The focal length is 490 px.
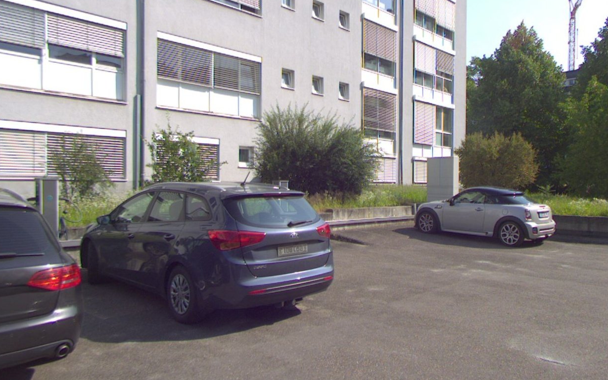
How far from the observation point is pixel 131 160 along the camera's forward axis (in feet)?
49.1

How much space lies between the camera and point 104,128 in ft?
47.2

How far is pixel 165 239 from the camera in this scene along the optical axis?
5624 millimetres

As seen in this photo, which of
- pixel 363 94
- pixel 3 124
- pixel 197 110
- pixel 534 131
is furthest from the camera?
pixel 534 131

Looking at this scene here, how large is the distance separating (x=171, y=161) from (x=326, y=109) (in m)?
8.66

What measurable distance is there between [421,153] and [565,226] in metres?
13.6

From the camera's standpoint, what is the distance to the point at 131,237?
6310mm

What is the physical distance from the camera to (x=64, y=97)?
13.6m

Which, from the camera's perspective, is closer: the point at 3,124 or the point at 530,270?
the point at 530,270

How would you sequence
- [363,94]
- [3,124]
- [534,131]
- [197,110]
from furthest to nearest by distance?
1. [534,131]
2. [363,94]
3. [197,110]
4. [3,124]

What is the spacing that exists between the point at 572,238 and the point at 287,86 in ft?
37.7

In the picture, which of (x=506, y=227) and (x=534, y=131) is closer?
(x=506, y=227)

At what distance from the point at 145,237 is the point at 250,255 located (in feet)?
5.74

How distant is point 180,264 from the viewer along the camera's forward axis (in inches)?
212

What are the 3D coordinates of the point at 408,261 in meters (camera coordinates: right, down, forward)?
(1.97, 1.31, 9.17)

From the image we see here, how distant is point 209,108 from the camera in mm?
16997

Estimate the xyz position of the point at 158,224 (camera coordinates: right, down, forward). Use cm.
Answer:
(-171, 39, 588)

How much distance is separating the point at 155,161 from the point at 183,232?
1060cm

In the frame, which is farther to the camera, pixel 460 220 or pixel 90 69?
pixel 90 69

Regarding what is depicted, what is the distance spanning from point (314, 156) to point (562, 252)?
6.71 metres

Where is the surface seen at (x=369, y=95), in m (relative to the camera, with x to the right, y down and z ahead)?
(3.08, -4.28, 22.87)

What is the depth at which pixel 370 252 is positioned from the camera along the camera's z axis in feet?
33.4

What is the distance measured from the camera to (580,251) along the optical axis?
10504 mm
